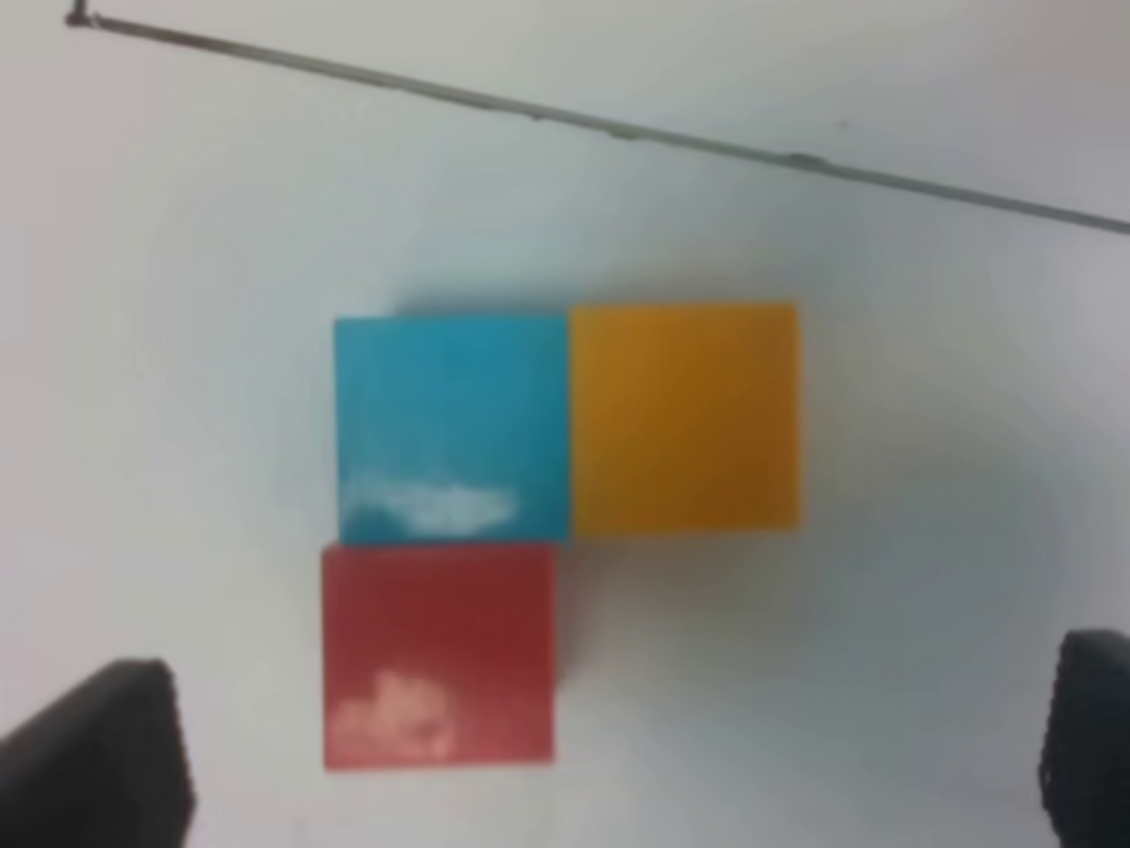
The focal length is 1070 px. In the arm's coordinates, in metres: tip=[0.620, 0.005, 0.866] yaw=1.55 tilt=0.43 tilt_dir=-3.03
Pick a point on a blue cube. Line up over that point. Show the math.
Blue cube: pixel (454, 430)
Where the gripper would land: (593, 583)
Gap right in the image ≈ -0.024 m
Gap up in the image ≈ 0.032 m
Image right, in the arm's axes = (cos(yaw), sin(yaw)) = (cos(1.55), sin(1.55)) = (0.021, 1.000)
Image up, in the arm's axes = (-sin(yaw), cos(yaw)) = (-1.000, 0.021)
Move = gap right × image right + gap up × image up = -0.024 × (0.021, 1.000) + 0.032 × (-1.000, 0.021) = (-0.033, -0.023) m
Target = tip + move = (0.620, 0.005) + (-0.033, -0.023) = (0.587, -0.018) m
Distance to move = √((-0.033)² + (-0.023)²) = 0.040 m
Lined up already (within 0.02 m)? 0.040 ≥ 0.02, so no
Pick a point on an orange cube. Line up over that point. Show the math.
Orange cube: pixel (687, 419)
Where the gripper would land: (593, 583)
Gap right in the image ≈ 0.016 m
Gap up in the image ≈ 0.033 m
Image right, in the arm's axes = (cos(yaw), sin(yaw)) = (cos(1.55), sin(1.55)) = (0.021, 1.000)
Image up, in the arm's axes = (-sin(yaw), cos(yaw)) = (-1.000, 0.021)
Move = gap right × image right + gap up × image up = 0.016 × (0.021, 1.000) + 0.033 × (-1.000, 0.021) = (-0.033, 0.017) m
Target = tip + move = (0.620, 0.005) + (-0.033, 0.017) = (0.587, 0.022) m
Distance to move = √((-0.033)² + 0.017²) = 0.037 m
Lined up already (within 0.02 m)? 0.037 ≥ 0.02, so no
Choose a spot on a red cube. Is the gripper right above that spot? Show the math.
Red cube: pixel (438, 656)
Where the gripper would land: (593, 583)
Gap right in the image ≈ -0.026 m
Gap up in the image ≈ -0.007 m
Image right, in the arm's axes = (cos(yaw), sin(yaw)) = (cos(1.55), sin(1.55)) = (0.021, 1.000)
Image up, in the arm's axes = (-sin(yaw), cos(yaw)) = (-1.000, 0.021)
Move = gap right × image right + gap up × image up = -0.026 × (0.021, 1.000) + (-0.007) × (-1.000, 0.021) = (0.006, -0.026) m
Target = tip + move = (0.620, 0.005) + (0.006, -0.026) = (0.626, -0.021) m
Distance to move = √(0.006² + (-0.026)²) = 0.027 m
Lined up (within 0.02 m)? 0.027 ≥ 0.02, so no
